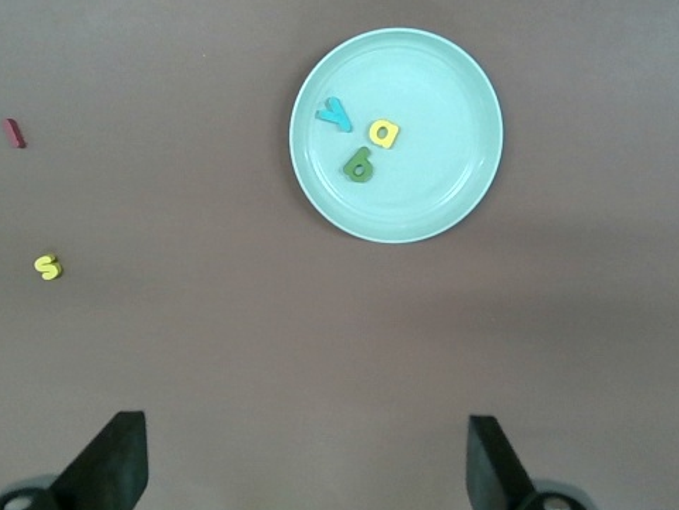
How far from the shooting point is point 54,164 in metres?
0.538

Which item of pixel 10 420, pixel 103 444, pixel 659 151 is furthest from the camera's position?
pixel 10 420

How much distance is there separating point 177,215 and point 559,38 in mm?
407

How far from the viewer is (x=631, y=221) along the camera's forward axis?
0.547 metres

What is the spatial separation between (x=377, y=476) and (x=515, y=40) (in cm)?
49.6

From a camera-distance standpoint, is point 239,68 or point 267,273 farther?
point 267,273

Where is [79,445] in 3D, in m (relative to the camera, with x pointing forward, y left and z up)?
(0.637, 0.298, -0.218)

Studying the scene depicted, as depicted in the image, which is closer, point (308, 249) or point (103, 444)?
point (103, 444)

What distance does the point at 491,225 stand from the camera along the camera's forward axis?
550mm

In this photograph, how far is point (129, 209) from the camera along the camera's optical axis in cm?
55.1

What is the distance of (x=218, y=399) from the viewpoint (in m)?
0.616

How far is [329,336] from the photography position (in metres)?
0.591

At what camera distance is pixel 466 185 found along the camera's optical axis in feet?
1.720

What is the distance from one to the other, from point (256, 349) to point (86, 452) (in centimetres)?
47.2

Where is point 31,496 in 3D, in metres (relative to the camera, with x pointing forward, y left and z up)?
(0.114, 0.063, -0.049)

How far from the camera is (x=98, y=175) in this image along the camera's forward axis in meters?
0.541

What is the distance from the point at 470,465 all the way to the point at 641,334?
1.735ft

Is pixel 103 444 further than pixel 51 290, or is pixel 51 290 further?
pixel 51 290

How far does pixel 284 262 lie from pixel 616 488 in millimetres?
471

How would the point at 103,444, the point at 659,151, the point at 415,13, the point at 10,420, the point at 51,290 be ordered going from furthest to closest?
1. the point at 10,420
2. the point at 51,290
3. the point at 659,151
4. the point at 415,13
5. the point at 103,444

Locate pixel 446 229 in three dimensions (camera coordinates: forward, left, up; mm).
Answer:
(527, -104, 25)

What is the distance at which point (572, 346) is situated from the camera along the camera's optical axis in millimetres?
589

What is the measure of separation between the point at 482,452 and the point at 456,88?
1.413 ft
